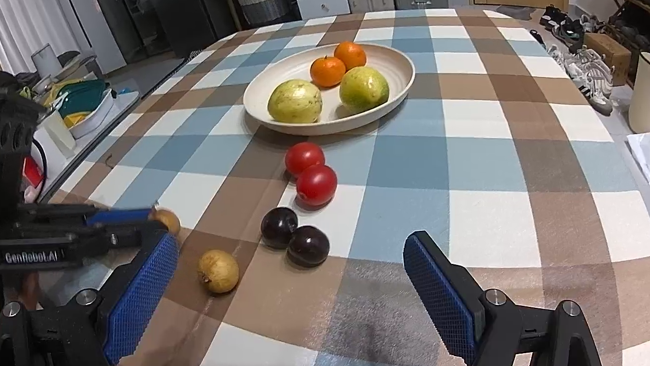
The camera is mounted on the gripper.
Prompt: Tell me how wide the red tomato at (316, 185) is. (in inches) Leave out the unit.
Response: 1.1

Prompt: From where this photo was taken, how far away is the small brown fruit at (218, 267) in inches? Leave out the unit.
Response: 6.9

